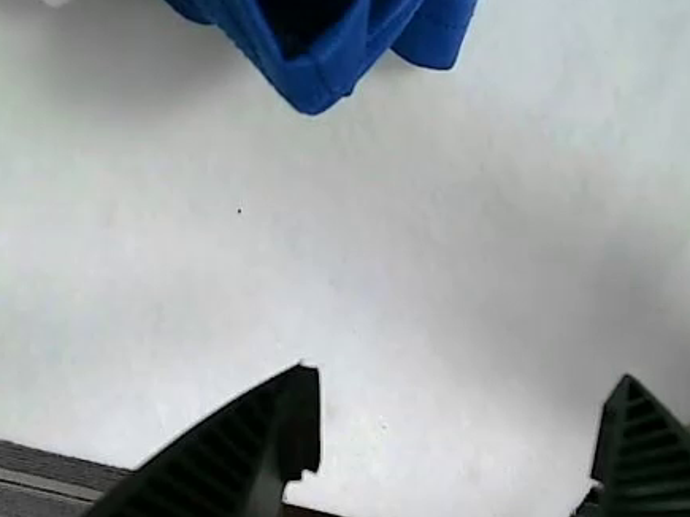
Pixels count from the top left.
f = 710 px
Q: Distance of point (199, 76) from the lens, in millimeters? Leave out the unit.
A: 174
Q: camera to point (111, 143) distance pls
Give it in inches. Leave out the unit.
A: 7.1
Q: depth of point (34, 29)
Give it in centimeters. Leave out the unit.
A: 16.8
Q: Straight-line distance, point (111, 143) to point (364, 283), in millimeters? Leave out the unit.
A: 74
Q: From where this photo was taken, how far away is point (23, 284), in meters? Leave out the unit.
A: 0.194
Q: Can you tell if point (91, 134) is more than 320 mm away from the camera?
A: No.
